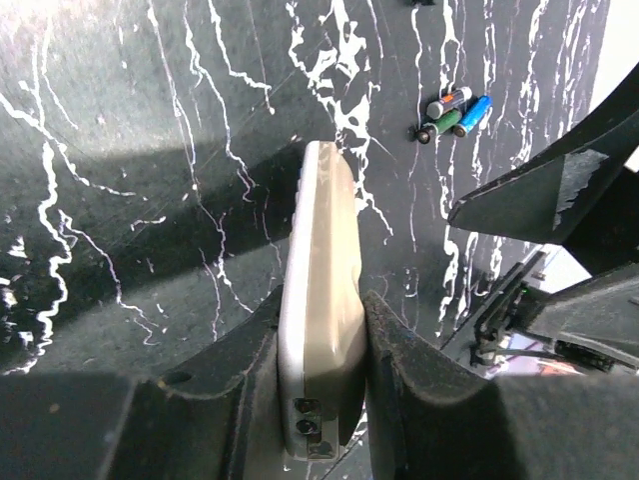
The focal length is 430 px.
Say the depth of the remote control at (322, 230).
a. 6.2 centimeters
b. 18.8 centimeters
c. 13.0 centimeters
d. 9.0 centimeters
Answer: c.
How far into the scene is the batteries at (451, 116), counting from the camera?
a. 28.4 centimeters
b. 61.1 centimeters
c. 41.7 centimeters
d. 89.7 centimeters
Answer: a.
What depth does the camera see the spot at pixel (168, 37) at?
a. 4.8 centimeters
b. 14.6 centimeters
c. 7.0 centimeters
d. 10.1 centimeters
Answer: b.
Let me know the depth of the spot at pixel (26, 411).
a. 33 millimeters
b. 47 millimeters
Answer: a.
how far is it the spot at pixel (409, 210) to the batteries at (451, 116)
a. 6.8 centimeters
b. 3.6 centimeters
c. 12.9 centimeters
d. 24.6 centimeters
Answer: a.
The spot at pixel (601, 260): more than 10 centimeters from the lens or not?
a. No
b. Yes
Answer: b.
